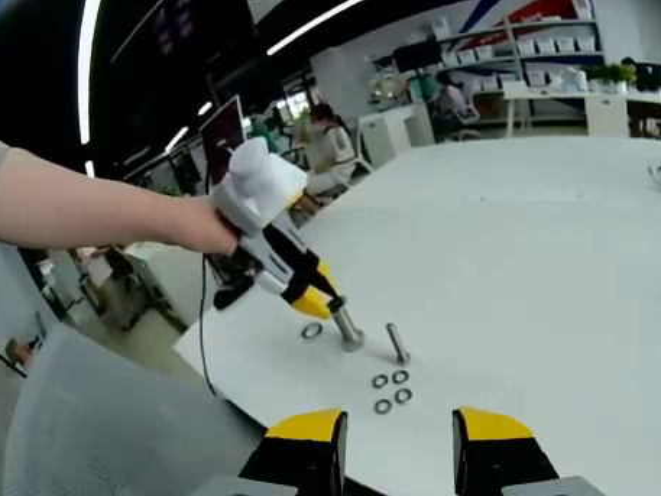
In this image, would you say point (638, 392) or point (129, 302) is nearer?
point (638, 392)

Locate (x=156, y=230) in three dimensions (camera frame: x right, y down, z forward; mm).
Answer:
(-184, -22, 285)

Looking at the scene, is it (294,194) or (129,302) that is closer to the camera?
(294,194)

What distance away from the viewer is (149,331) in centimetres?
290.0

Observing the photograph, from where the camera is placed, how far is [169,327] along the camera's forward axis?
2.742 m

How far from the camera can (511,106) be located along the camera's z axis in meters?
2.477

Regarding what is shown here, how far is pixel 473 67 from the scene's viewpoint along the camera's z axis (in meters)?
4.342

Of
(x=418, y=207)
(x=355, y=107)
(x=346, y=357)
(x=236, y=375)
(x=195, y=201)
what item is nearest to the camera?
(x=195, y=201)

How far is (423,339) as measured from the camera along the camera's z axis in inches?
13.66

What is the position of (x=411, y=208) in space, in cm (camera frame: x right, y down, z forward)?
(18.9, -9.4, 70.2)

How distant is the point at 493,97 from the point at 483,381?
18.229 ft

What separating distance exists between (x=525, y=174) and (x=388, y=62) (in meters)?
5.602

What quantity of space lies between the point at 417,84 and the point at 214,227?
13.883 ft

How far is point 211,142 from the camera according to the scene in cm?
96.6

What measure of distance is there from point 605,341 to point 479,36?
581.7cm

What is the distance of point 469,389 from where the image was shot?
0.850 ft

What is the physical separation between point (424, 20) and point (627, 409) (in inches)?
247.22

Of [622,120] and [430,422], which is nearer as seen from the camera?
[430,422]

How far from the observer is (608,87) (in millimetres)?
1762

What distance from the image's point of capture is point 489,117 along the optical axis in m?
4.512

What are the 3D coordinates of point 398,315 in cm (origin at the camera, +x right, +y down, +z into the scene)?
(9.2, 9.3, 40.3)

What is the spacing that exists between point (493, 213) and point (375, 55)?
601.1cm

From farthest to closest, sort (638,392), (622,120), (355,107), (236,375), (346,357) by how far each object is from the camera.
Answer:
(355,107) → (622,120) → (236,375) → (346,357) → (638,392)
